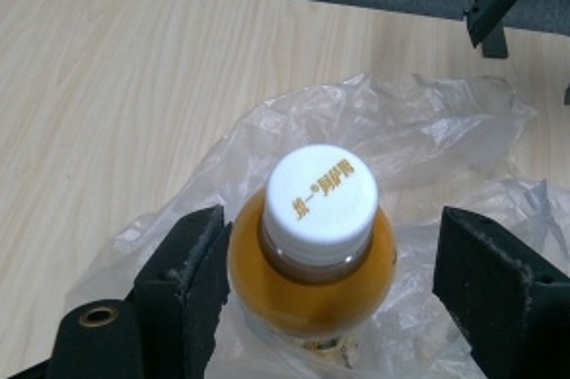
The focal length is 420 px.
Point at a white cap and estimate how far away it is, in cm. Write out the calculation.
Pixel: (321, 195)
Edge pixels: (313, 265), (328, 146)
Apparent size = √((328 − 313)² + (265 − 146)²) = 120 px
True size ≈ 3.3 cm
Distance from the camera = focal length × true size ÷ apparent size = 420 × 3.3 ÷ 120 = 11.6 cm
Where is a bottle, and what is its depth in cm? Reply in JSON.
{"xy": [312, 255], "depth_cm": 11.2}
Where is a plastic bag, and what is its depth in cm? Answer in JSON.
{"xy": [430, 129], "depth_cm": 28.0}
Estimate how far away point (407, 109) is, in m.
0.300
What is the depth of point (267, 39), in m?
0.360
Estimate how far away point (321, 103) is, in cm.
28.9
